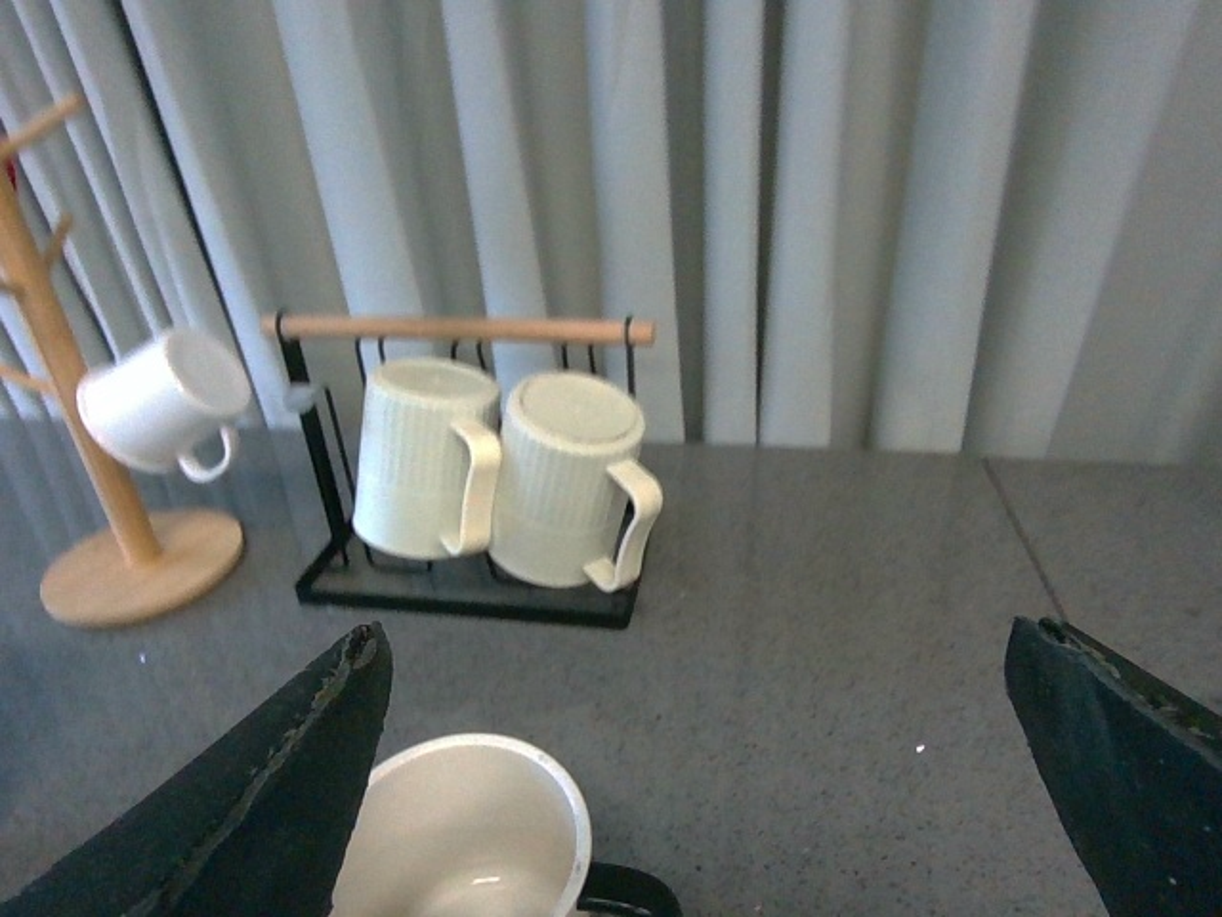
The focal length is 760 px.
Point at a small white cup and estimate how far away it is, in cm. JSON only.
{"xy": [430, 447], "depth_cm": 41.6}
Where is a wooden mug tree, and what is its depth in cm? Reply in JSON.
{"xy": [146, 564], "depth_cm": 54.2}
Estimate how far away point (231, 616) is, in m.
0.506
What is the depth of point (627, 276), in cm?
62.6
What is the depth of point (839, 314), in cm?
63.7
